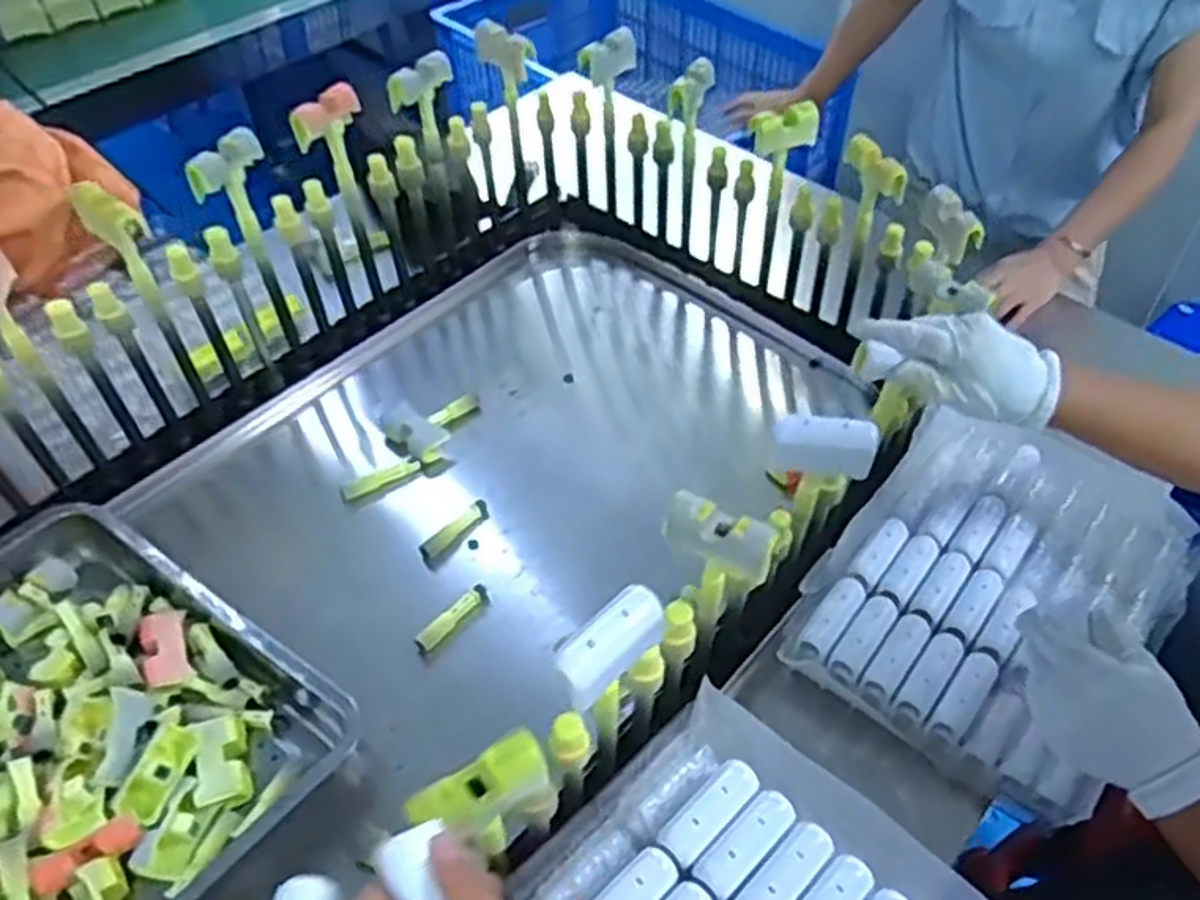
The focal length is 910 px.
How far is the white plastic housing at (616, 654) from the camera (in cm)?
54.4
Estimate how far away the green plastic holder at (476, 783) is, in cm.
48.5
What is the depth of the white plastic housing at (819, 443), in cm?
66.1
